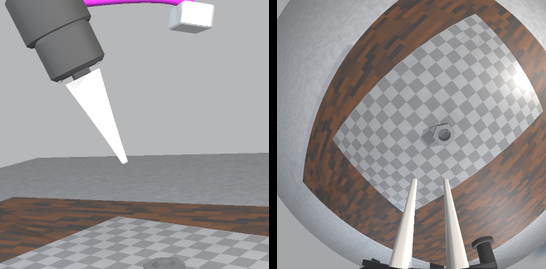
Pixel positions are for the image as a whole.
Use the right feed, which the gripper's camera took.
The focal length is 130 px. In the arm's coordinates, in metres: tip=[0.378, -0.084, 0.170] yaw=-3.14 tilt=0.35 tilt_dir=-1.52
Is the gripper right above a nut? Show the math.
Nut: at (447, 139)
Where the gripper would land: (431, 145)
Offset right in the image ≈ 0.031 m
Offset up in the image ≈ 0.017 m
Image right, in the arm's axes = (cos(yaw), sin(yaw)) = (cos(-3.14), sin(-3.14)) = (-1.000, -0.002)
Image up, in the arm's axes = (-sin(yaw), cos(yaw)) = (0.002, -1.000)
Move = offset right × image right + offset up × image up = 0.031 × (-1.000, -0.002) + 0.017 × (0.002, -1.000) = (-0.031, -0.017) m
Goal = tip + move = (0.378, -0.084) + (-0.031, -0.017) = (0.347, -0.101) m
Distance to move = √((-0.031)² + (-0.017)²) = 0.035 m
Lined up (within 0.02 m)? 0.035 ≥ 0.02, so no
